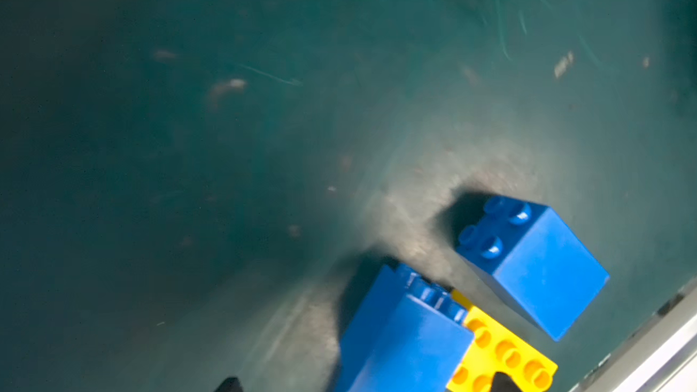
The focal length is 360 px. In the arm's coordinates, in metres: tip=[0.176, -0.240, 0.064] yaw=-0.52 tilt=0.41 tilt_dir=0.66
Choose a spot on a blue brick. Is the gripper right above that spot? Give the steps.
Blue brick: at (523, 250)
Where the gripper would land: (340, 292)
Offset right in the image ≈ 0.062 m
Offset up in the image ≈ 0.022 m
Image right, in the arm's axes = (cos(yaw), sin(yaw)) = (cos(-0.52), sin(-0.52)) = (0.868, -0.497)
Image up, in the arm's axes = (-sin(yaw), cos(yaw)) = (0.497, 0.868)
Move = offset right × image right + offset up × image up = 0.062 × (0.868, -0.497) + 0.022 × (0.497, 0.868) = (0.065, -0.012) m
New position = tip + move = (0.176, -0.240) + (0.065, -0.012) = (0.241, -0.252) m
Length of the move = √(0.065² + (-0.012)²) = 0.066 m
Lined up (within 0.02 m)? 0.066 ≥ 0.02, so no
